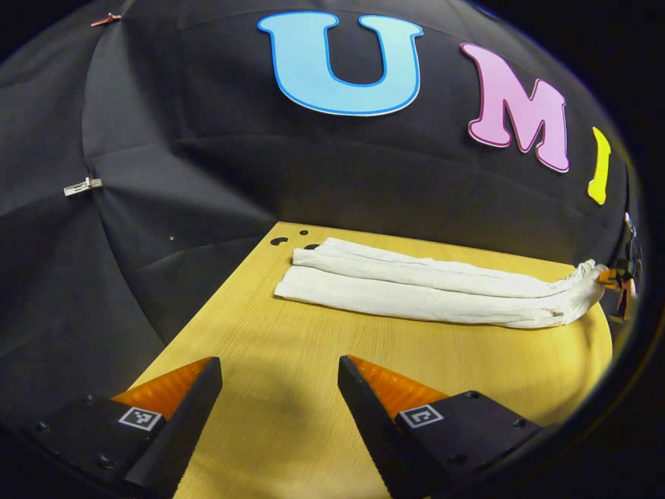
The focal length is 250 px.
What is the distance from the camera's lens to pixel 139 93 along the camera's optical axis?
1.105ft

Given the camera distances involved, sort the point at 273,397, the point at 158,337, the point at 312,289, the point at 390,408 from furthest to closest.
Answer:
the point at 158,337, the point at 312,289, the point at 273,397, the point at 390,408

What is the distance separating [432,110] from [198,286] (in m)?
0.81

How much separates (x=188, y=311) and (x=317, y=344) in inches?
22.55

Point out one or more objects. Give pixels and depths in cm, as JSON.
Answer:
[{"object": "bare wooden counter", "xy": [264, 430], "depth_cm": 18.1}, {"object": "white trousers", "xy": [423, 289], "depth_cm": 45.0}]

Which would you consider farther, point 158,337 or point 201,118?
point 158,337

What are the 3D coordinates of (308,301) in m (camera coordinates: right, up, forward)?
(-0.037, -0.097, 0.391)

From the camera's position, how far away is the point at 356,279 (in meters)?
0.47

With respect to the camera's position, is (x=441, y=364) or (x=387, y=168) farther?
(x=387, y=168)

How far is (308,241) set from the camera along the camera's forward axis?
609 mm

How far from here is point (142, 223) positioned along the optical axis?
0.50 m

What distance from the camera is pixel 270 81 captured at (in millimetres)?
376

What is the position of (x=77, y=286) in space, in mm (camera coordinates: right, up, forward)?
(-618, -107, 341)

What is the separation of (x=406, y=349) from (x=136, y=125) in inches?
30.81

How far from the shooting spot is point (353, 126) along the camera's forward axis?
44.4 centimetres

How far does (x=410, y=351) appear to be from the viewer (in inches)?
12.51

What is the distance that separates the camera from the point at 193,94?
38.6cm

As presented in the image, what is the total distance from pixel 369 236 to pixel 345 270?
8.06 inches
